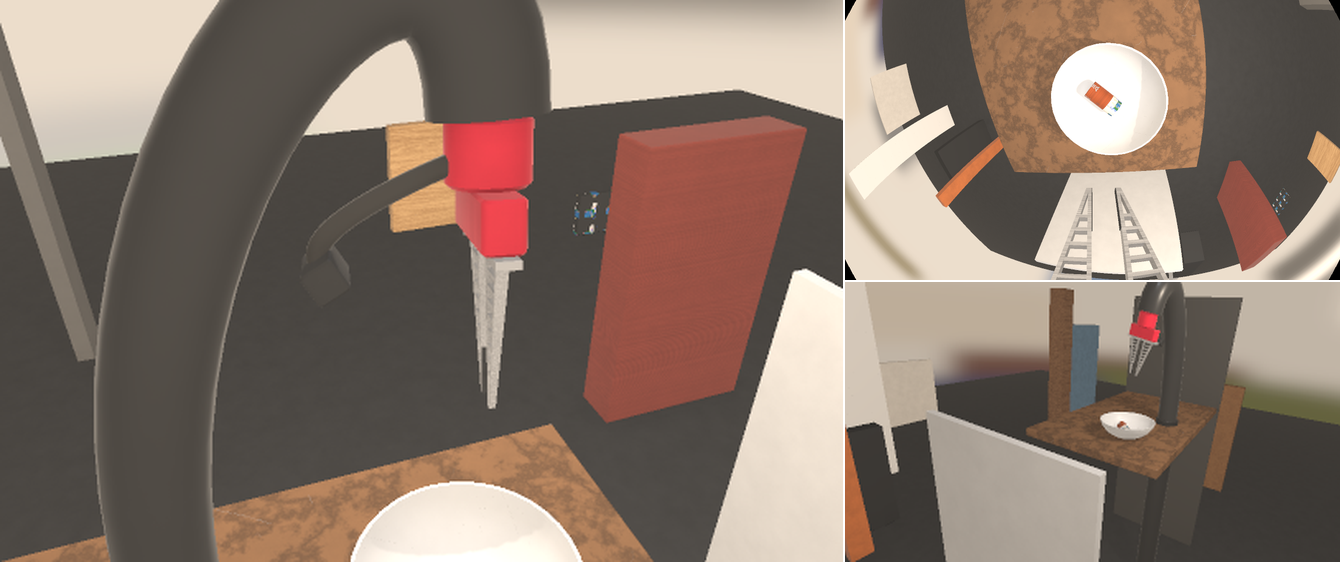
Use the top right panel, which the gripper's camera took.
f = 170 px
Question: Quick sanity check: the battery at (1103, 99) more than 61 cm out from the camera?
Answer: No.

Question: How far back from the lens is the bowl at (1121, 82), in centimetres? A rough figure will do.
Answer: Approximately 30 cm.

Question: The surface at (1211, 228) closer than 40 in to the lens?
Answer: No.

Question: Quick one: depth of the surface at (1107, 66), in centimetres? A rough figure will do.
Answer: Approximately 28 cm.

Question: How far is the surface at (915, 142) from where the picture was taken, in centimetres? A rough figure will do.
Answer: Approximately 108 cm.

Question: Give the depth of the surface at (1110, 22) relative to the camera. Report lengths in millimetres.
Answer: Approximately 249 mm.

